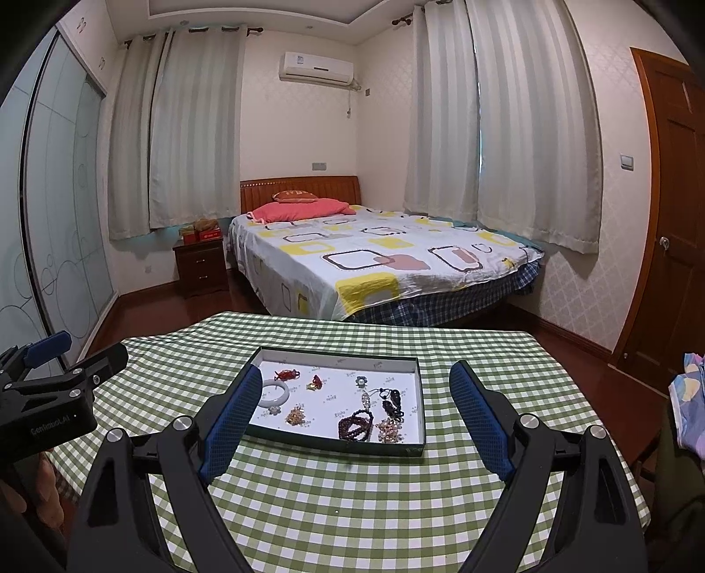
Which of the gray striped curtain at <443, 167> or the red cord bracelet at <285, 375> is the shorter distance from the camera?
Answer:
the red cord bracelet
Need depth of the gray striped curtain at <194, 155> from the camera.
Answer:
75.0 in
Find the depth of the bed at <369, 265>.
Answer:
37.3 in
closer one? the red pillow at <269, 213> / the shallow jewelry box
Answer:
the shallow jewelry box
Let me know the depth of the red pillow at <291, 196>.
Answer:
91.3 in
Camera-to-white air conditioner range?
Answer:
85.4 in
